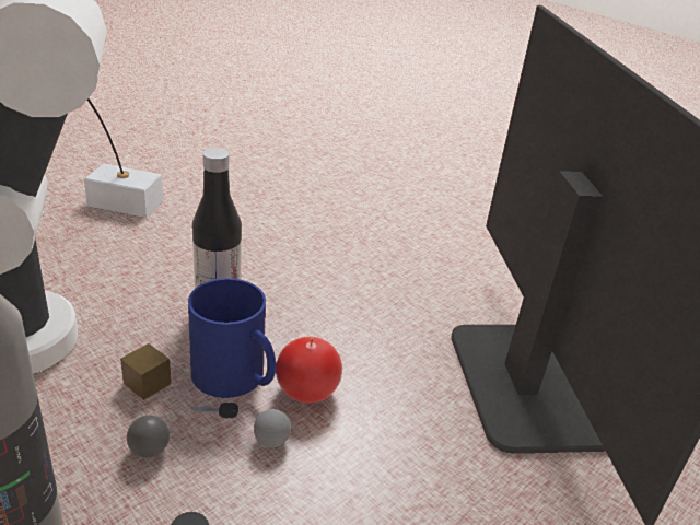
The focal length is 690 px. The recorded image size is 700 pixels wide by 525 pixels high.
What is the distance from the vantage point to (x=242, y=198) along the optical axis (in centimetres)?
119.8

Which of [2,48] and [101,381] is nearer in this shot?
[2,48]

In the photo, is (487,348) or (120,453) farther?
(487,348)

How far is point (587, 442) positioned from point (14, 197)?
0.66 meters

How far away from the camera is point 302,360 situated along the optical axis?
0.77 m

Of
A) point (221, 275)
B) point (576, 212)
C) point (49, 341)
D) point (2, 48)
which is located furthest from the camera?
point (221, 275)

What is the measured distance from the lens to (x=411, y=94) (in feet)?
5.66

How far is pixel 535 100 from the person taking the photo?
86.3 centimetres

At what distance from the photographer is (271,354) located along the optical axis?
751 mm

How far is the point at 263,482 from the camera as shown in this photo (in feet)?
2.31

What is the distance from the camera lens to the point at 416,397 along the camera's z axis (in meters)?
0.83

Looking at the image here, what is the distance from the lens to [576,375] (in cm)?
74.2

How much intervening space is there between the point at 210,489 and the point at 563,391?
434 millimetres

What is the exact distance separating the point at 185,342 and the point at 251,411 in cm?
14.6

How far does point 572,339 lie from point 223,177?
43.3 centimetres

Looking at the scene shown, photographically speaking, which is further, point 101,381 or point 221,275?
point 221,275

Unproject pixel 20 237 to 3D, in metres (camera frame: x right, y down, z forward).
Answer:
(-0.336, -0.025, 0.708)

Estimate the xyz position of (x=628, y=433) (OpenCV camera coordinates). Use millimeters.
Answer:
(257, 158, 640)

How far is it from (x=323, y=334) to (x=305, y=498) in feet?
0.85

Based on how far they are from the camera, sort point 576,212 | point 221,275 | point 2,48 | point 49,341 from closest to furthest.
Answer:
1. point 2,48
2. point 576,212
3. point 49,341
4. point 221,275

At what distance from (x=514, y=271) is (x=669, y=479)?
38.6 centimetres

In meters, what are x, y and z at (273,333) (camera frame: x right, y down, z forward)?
(-0.099, 0.092, 0.904)

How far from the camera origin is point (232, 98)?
1586mm
